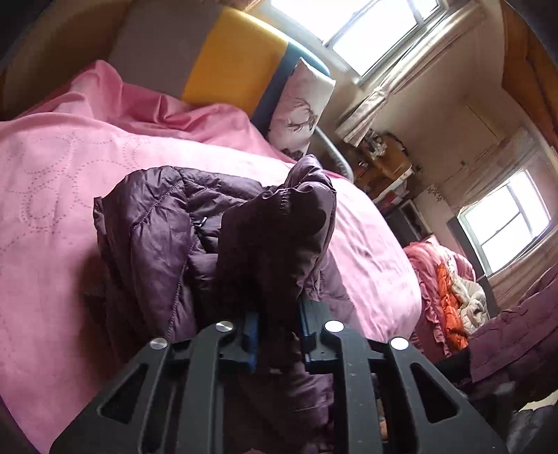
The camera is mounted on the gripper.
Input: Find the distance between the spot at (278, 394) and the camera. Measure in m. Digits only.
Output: 0.089
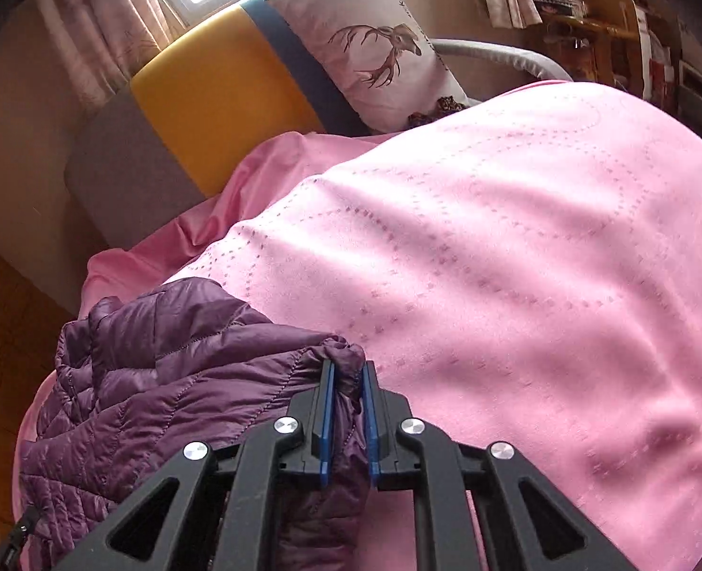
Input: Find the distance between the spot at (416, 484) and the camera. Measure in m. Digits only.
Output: 0.061
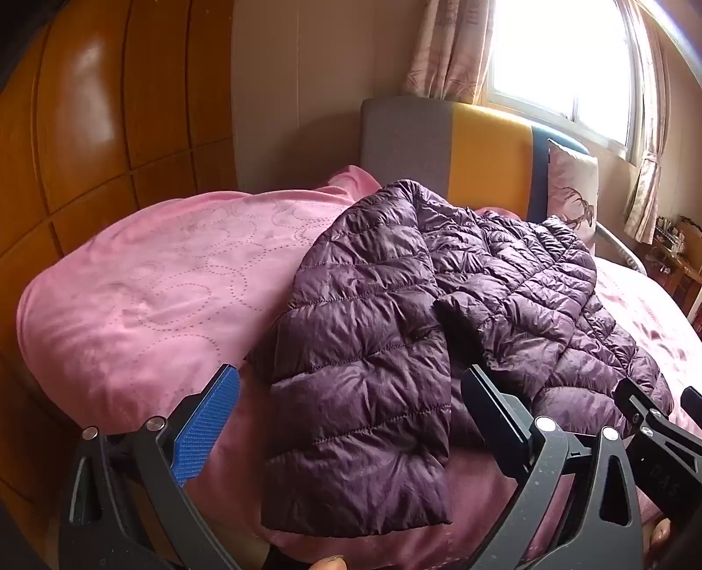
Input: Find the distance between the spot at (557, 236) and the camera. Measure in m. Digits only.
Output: 0.432
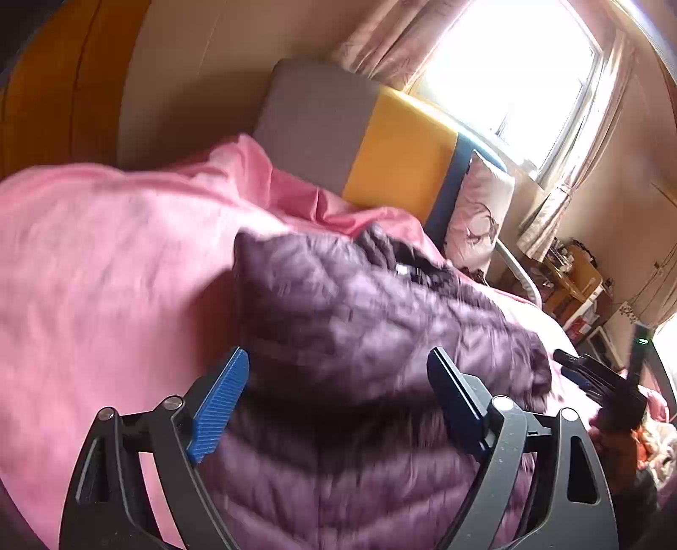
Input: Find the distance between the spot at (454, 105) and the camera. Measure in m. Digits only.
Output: 1.067
